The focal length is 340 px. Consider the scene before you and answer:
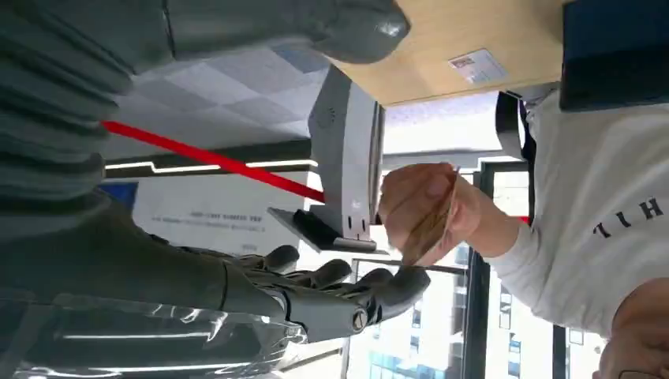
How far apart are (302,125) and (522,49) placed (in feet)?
9.569

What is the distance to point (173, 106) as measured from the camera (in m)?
3.139

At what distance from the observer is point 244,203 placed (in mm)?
3899

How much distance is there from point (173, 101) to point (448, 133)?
2.460m

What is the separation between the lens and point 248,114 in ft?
10.142

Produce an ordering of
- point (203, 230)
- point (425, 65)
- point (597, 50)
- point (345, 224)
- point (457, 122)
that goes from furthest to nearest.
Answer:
point (203, 230) > point (457, 122) > point (345, 224) > point (425, 65) > point (597, 50)

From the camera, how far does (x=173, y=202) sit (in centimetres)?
474.0

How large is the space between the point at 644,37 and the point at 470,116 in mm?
2482

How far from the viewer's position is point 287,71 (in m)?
2.237

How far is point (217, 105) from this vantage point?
2982 millimetres

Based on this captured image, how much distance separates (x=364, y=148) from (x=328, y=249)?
52.7 centimetres

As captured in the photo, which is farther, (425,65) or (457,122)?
(457,122)

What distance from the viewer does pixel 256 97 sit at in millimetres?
2729

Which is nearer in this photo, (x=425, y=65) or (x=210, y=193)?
(x=425, y=65)

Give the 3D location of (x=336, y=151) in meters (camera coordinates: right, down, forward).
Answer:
(0.004, -0.165, 1.368)

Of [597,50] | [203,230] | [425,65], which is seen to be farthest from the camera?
[203,230]

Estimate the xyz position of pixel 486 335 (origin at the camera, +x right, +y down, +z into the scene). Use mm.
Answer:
(1387, 1314, 3117)

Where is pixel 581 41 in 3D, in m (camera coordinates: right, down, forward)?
(0.234, -0.144, 0.322)

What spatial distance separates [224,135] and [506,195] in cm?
313.1

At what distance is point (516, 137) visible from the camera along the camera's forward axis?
0.953 metres

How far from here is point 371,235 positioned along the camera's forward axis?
1.477 metres

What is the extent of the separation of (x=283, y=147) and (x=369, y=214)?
8.371ft

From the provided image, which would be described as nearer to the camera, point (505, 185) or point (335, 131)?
point (335, 131)
